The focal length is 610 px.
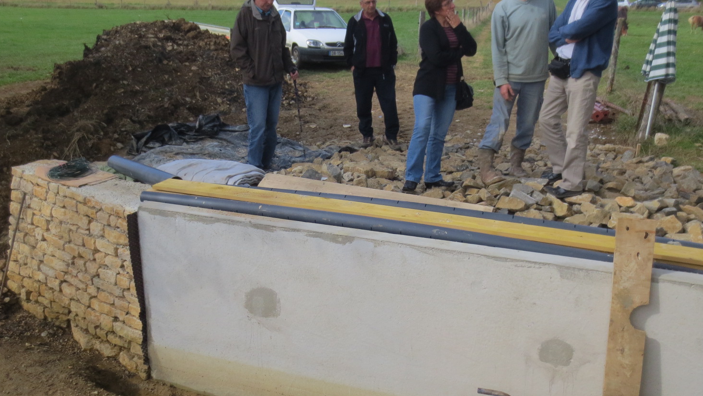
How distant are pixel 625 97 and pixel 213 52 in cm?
809

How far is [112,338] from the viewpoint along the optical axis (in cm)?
449

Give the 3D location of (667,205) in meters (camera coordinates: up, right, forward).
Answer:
(-0.06, 2.53, 4.95)

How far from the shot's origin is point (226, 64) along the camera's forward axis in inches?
496

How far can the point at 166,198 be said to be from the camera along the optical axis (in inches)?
159

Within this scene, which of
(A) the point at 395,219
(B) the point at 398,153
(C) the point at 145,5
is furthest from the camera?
(C) the point at 145,5

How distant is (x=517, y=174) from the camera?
19.0 ft

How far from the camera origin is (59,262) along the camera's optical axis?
469 cm

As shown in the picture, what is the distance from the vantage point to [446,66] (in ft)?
17.4

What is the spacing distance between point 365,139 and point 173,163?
10.2 feet

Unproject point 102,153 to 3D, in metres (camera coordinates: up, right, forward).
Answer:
(0.60, -3.34, 8.02)

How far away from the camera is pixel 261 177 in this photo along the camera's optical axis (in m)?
5.35

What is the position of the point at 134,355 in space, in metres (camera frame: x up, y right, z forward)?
(-1.15, -1.59, 4.38)

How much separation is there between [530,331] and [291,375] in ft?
5.11

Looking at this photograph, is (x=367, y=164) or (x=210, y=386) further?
(x=367, y=164)

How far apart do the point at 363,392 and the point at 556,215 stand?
6.76 feet

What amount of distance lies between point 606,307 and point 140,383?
3210mm

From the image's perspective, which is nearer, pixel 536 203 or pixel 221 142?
pixel 536 203

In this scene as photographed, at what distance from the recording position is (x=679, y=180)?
18.9 feet

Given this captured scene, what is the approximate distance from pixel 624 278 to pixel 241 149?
223 inches

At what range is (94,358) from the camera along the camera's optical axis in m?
4.58

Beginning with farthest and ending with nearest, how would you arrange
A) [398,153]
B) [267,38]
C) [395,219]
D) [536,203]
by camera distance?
[398,153] → [267,38] → [536,203] → [395,219]

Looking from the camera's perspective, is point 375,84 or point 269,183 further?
point 375,84
